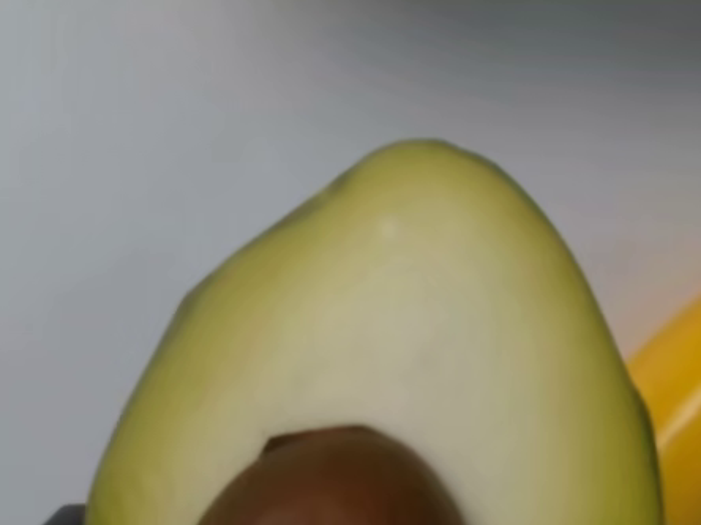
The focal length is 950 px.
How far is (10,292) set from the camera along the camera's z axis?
0.731 ft

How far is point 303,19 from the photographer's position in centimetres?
22.5

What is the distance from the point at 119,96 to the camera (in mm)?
221

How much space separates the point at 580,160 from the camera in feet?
0.783

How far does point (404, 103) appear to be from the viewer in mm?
230

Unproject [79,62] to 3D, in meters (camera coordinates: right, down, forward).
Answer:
(-0.062, -0.046, 0.219)

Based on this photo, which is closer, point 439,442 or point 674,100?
point 439,442

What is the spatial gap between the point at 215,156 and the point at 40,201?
42 millimetres

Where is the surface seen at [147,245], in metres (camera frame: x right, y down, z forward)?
(-0.048, -0.004, 0.226)

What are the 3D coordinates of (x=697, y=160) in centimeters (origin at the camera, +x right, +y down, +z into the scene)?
(8.6, -2.5, 24.3)

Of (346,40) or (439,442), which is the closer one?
(439,442)

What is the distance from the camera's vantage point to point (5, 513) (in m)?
0.229

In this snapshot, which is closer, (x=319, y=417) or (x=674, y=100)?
(x=319, y=417)

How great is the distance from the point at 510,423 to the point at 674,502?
115 mm

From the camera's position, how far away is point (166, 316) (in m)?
0.228

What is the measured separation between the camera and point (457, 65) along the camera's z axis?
0.231m

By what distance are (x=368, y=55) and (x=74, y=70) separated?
2.69 inches

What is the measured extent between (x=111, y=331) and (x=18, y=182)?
41 mm

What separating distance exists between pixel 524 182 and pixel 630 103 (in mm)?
32

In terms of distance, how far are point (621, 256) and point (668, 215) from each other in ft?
0.051

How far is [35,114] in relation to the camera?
219mm
